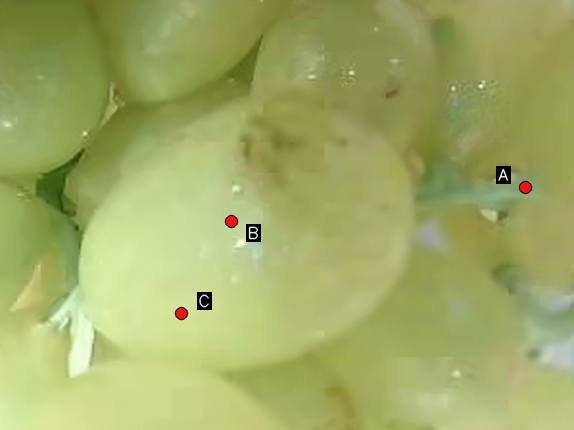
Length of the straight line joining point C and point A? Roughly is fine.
Around 5 cm.
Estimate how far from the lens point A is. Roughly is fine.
Around 8 cm.
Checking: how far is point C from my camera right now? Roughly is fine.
Around 7 cm.
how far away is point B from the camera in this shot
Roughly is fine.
Around 6 cm.
